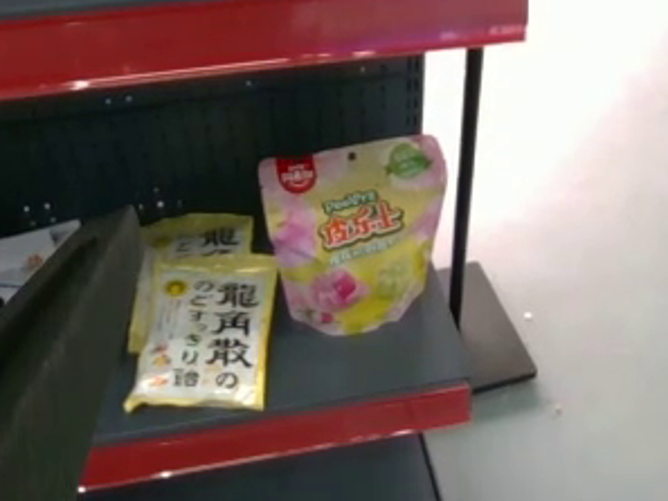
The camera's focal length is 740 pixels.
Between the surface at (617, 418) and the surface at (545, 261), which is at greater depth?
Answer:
The surface at (545, 261).
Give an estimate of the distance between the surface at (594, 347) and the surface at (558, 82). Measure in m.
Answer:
1.02 m.
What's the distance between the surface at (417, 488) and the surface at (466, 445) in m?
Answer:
0.29 m.
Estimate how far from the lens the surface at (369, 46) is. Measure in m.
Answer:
0.44 m.
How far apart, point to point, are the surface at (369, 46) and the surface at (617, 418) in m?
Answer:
1.22 m.
